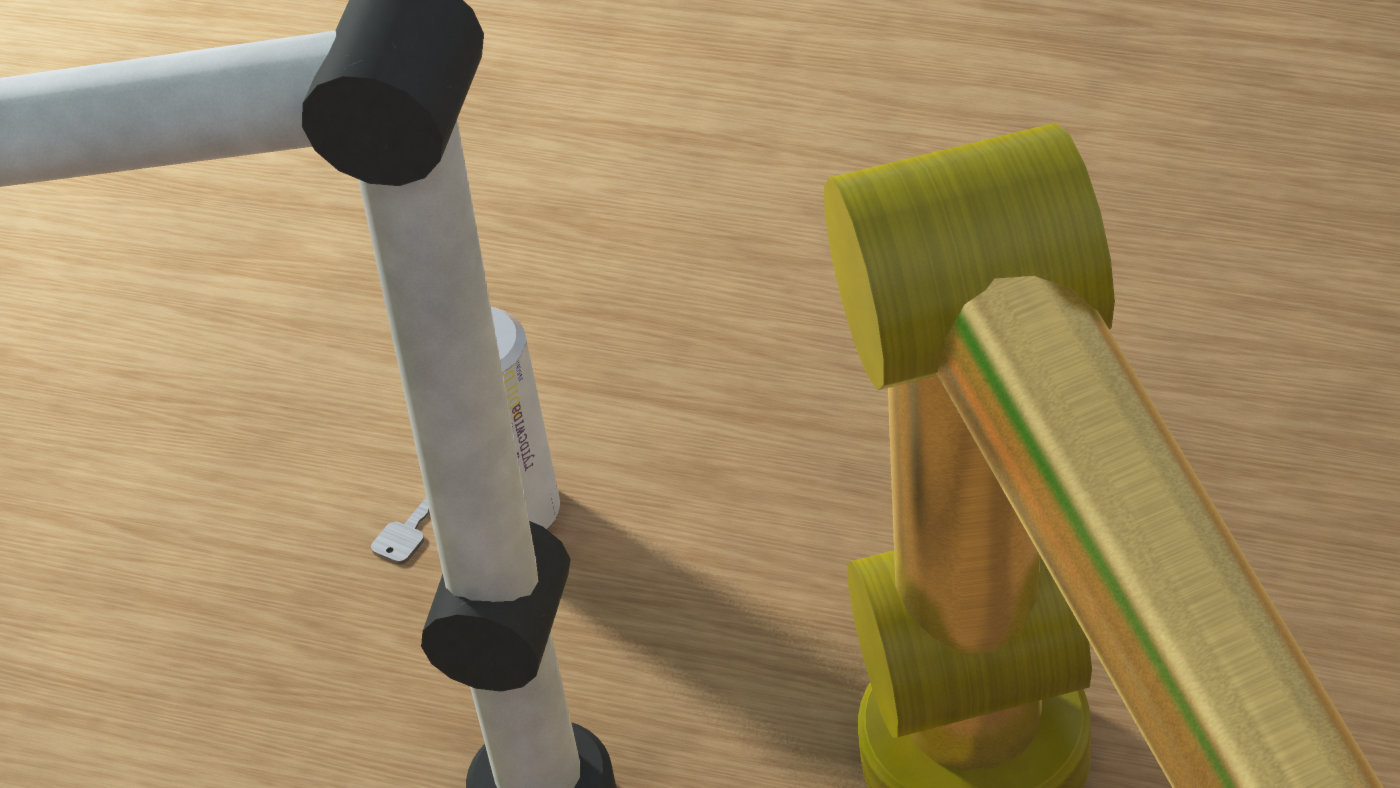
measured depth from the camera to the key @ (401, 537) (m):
1.59
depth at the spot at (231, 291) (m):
1.74
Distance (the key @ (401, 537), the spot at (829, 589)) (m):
0.23
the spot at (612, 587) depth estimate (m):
1.56
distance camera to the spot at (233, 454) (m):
1.65
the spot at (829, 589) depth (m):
1.54
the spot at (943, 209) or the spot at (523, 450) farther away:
spot at (523, 450)
